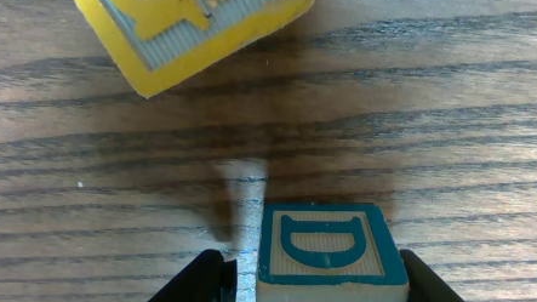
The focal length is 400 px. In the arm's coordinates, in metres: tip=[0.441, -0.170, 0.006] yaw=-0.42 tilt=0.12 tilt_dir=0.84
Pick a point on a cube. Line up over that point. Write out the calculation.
Cube: at (332, 284)
Going straight down, the gripper lands at: (293, 272)
Error right in the picture ≈ 0.007 m
Error up in the picture ≈ 0.012 m (measured parallel to the ground, though from here the point appears below the landing spot)
Picture right, in the arm's axes = (cos(yaw), sin(yaw)) = (cos(-0.42), sin(-0.42)) = (0.913, -0.408)
Picture up, in the arm's axes = (-sin(yaw), cos(yaw)) = (0.408, 0.913)
Move = error right · picture right + error up · picture up = 0.007 · (0.913, -0.408) + 0.012 · (0.408, 0.913) = (0.011, 0.008) m
Target = tip + move = (0.441, -0.170) + (0.011, 0.008) = (0.452, -0.162) m
Length of the move = √(0.011² + 0.008²) = 0.014 m
Lined up before the move (within 0.02 m)? 0.014 < 0.02, so yes
